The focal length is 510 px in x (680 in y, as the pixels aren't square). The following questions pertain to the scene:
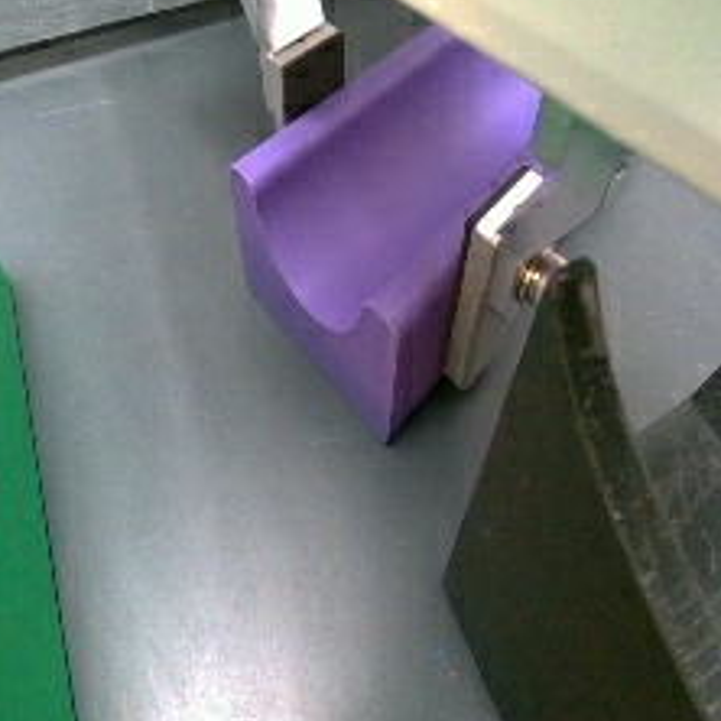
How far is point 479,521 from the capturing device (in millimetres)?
89

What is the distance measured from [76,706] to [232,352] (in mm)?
73

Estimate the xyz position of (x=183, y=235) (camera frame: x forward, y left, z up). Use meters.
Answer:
(0.166, 0.058, 0.031)

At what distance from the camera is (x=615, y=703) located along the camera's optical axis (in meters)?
0.066

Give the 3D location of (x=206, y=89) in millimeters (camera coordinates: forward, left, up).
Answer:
(205, 62, 82)

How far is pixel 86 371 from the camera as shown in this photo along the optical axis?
140 millimetres

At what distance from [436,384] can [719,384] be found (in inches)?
2.80

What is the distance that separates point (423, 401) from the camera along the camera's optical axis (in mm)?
139

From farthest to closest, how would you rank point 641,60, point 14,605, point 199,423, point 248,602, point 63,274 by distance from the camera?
1. point 63,274
2. point 199,423
3. point 248,602
4. point 14,605
5. point 641,60

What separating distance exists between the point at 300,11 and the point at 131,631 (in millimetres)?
128

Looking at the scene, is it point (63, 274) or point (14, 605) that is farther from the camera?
point (63, 274)

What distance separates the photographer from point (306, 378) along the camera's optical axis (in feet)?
0.464

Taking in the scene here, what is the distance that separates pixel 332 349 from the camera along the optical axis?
138mm

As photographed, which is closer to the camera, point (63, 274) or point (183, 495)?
point (183, 495)

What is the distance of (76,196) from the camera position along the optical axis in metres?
0.173

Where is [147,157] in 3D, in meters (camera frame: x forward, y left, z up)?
(0.184, 0.078, 0.056)

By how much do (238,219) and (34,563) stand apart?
8.4cm

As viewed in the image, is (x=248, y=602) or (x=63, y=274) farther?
(x=63, y=274)

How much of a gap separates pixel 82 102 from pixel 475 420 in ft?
0.582

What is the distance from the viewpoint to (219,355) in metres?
0.144

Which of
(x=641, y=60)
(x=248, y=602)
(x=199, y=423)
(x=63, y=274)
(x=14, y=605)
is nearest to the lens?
(x=641, y=60)

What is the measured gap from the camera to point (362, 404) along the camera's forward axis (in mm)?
132
